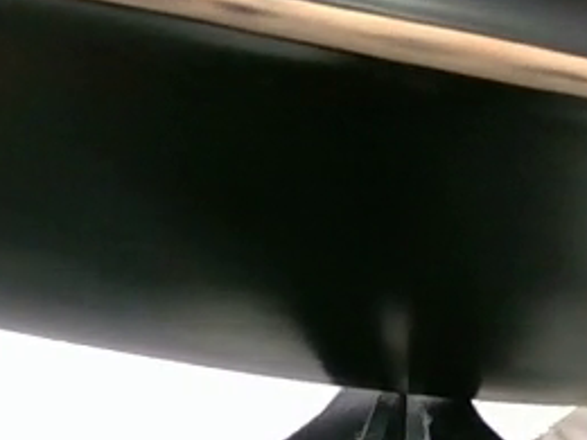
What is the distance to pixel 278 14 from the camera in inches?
2.76

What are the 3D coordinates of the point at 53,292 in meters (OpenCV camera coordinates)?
(-0.023, 0.007, 0.092)

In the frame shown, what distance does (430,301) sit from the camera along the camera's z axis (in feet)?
0.295

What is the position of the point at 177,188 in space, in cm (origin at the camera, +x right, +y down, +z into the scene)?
(-1.0, -0.3, 8.1)

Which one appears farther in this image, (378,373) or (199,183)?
(378,373)

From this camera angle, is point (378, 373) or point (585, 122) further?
point (378, 373)

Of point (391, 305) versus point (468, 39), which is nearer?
point (468, 39)

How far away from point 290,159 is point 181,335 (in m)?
0.028

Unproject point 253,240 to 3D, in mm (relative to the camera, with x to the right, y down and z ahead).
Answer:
(-3, 2, 85)

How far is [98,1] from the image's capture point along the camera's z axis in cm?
7.1

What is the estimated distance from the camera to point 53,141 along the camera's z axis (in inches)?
3.11

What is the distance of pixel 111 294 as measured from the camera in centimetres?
9.1

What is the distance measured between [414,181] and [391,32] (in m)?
0.014

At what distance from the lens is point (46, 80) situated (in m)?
0.076

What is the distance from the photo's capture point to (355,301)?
0.298 feet

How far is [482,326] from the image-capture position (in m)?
0.092

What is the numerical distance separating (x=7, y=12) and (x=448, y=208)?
3.9cm

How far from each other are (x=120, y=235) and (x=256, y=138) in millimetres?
17

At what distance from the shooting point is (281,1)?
70 millimetres

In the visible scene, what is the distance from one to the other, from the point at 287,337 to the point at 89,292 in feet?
0.068
